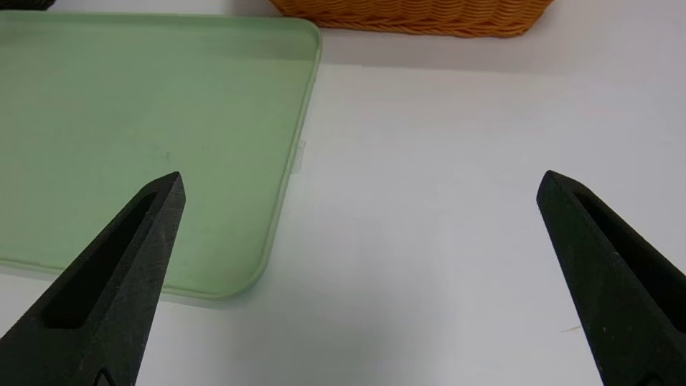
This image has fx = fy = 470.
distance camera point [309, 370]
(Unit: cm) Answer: 28.3 cm
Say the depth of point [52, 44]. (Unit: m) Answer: 0.460 m
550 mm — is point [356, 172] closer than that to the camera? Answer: yes
